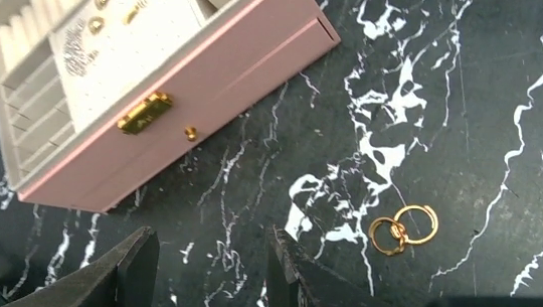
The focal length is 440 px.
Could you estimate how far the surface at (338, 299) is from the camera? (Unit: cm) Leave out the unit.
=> 8.2
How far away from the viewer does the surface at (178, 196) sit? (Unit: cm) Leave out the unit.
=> 32.1
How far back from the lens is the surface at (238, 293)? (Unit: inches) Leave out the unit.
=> 11.1
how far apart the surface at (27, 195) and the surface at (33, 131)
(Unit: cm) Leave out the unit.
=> 4.6
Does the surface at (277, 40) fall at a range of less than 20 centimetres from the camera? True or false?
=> false
